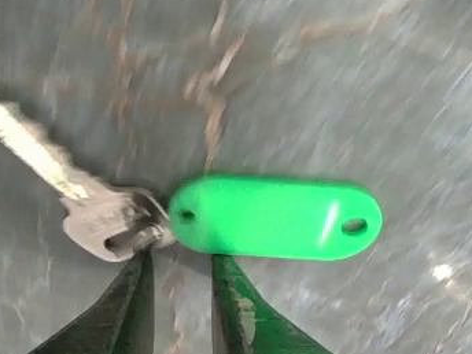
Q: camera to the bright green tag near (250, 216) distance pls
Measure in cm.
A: Its depth is about 13.3 centimetres.
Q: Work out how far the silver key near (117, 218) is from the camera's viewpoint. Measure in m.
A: It's roughly 0.136 metres from the lens.
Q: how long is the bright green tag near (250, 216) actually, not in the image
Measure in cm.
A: I'd say 4.8 centimetres.
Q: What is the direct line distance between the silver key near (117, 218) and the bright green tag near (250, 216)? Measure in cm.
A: About 3.0 centimetres.
